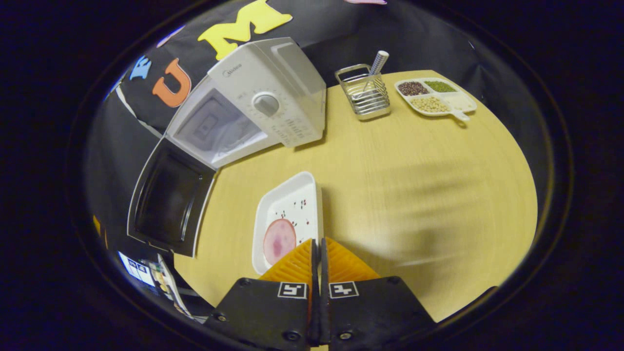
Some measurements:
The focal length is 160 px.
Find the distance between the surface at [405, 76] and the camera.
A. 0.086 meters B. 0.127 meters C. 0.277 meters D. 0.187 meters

C. 0.277 meters

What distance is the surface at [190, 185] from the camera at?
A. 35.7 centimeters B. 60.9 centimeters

A. 35.7 centimeters

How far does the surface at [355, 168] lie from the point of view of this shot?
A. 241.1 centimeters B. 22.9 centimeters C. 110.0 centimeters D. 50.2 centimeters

B. 22.9 centimeters

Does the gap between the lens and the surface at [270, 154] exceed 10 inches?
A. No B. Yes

B. Yes

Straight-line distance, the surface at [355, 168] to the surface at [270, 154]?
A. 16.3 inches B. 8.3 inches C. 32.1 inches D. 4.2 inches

B. 8.3 inches

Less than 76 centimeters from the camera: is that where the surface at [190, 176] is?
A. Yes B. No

A. Yes

